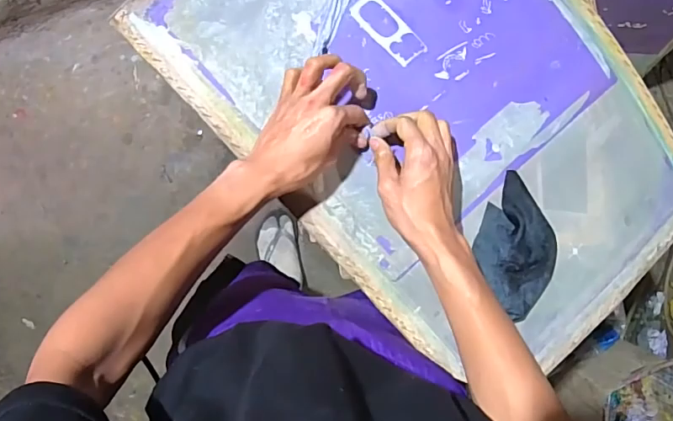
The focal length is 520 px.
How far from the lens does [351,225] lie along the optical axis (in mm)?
542

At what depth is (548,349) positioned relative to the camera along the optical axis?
58.4cm

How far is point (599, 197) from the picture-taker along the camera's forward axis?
2.132ft

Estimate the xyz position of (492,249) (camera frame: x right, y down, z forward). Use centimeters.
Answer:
(17.3, 4.0, 56.1)

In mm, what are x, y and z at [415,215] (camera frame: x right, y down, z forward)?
(72, 4, 469)

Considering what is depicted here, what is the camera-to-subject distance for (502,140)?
56.3 cm

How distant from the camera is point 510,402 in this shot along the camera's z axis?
1.269 ft

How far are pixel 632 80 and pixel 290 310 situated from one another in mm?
514

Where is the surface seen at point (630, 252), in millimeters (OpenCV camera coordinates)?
(375, 37, 589)

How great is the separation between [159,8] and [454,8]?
0.317 m

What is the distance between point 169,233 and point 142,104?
961 mm

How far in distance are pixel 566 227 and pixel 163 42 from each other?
0.525m

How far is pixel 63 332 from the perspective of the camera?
33.2 centimetres

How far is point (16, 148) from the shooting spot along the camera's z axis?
1229 mm

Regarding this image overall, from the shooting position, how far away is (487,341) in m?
0.417

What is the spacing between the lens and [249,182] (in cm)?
45.1
